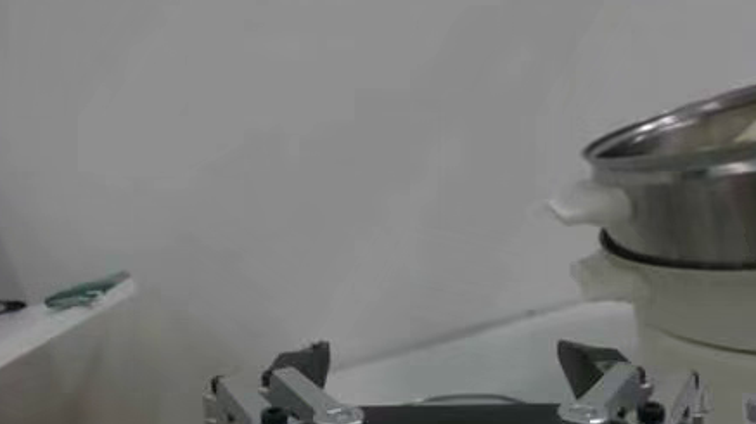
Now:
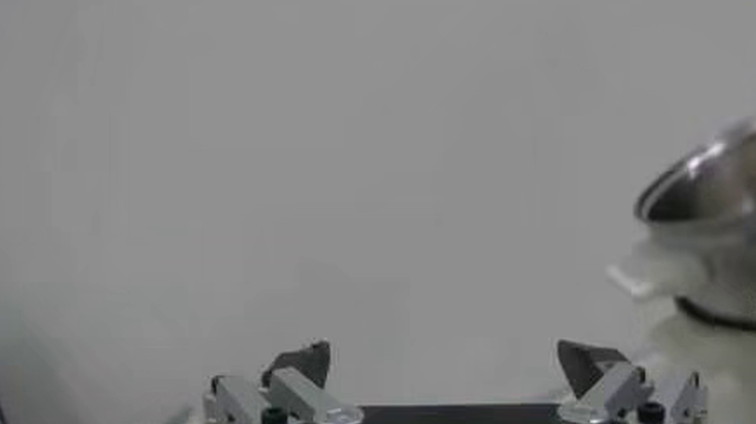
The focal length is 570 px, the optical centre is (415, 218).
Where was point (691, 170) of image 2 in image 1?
[640, 133]
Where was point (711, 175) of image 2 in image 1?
[657, 142]
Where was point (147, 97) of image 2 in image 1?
out of view
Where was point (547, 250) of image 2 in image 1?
[497, 192]
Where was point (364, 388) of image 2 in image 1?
[298, 289]
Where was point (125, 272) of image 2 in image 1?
[81, 131]
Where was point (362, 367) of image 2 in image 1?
[300, 269]
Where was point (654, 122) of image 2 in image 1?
[621, 92]
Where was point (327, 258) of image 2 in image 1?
[287, 158]
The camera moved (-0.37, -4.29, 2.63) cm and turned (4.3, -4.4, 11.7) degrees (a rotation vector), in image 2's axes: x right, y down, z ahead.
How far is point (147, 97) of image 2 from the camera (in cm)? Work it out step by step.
Match in image 1: out of view, so can't triangulate
Estimated depth ≈ 71.7 cm
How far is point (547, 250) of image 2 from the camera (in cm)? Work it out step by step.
Match in image 1: (497, 192)
Lens distortion: small
With the camera's turn undone = (497, 192) rotated by (-4.3, 4.4, -11.7) degrees = (539, 214)
Parallax in y = 214 - 250 = -36 px
Pixels from centre = 214 - 218 = -4 px
Depth = (focal length × move down - pixels from centre × move ahead) / parallax = (570 × (-4.29) - (-4) × 2.63) / (-36) = (-2445.3 - (-10.52)) / (-36) = -2434.78 / (-36) = 67.6 cm
